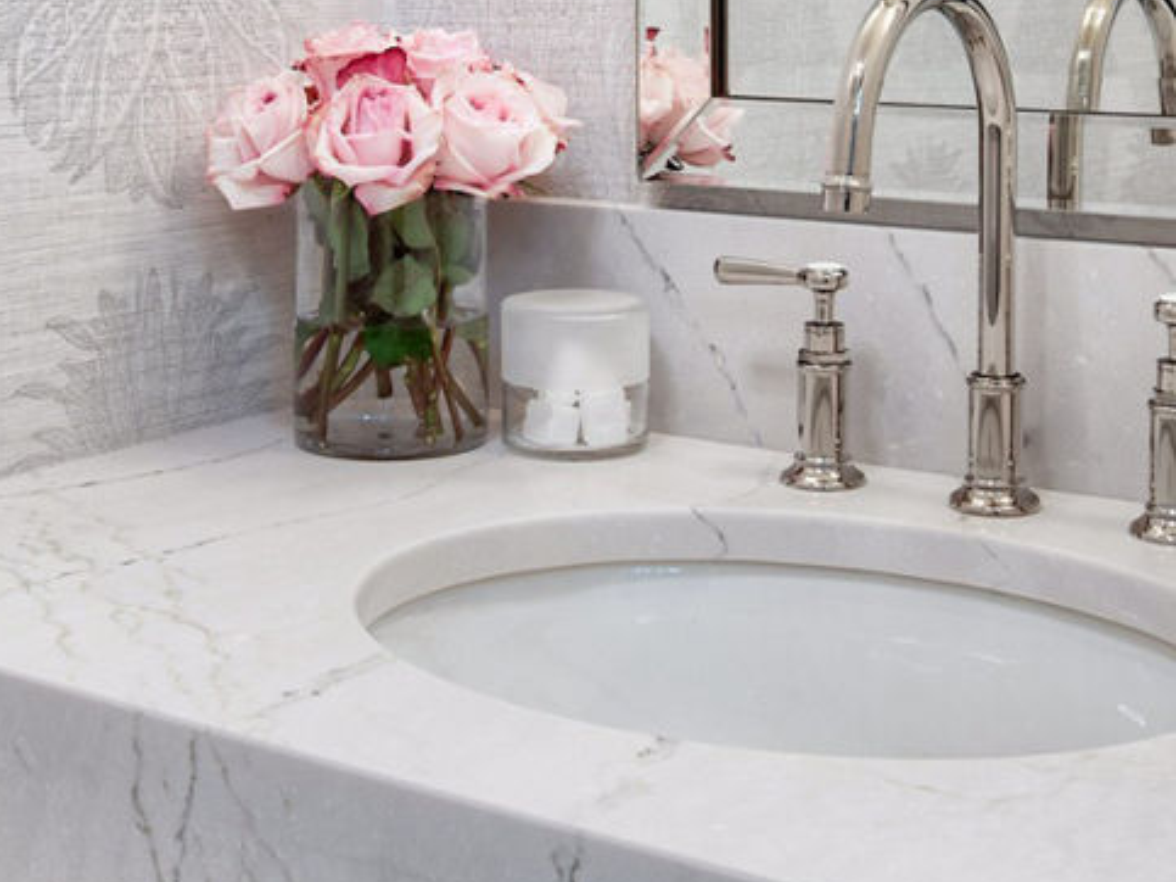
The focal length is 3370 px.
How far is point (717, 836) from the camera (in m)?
1.306
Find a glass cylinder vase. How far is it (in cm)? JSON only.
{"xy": [390, 325], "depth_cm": 180.2}
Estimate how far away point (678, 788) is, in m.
1.349
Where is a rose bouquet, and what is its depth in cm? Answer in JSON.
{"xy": [388, 220], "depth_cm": 178.5}
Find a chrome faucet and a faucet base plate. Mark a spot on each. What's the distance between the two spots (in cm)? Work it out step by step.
Chrome faucet: at (997, 213), depth ≈ 164.6 cm
Faucet base plate: at (994, 500), depth ≈ 168.4 cm
Gap in the image plane ≈ 13.9 cm
Depth gap = 168.4 - 164.6 = 3.8 cm
Straight-line distance = √(gap in the image plane² + depth gap²) = √(13.9² + 3.8²) = 14.4 cm
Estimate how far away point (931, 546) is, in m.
1.667
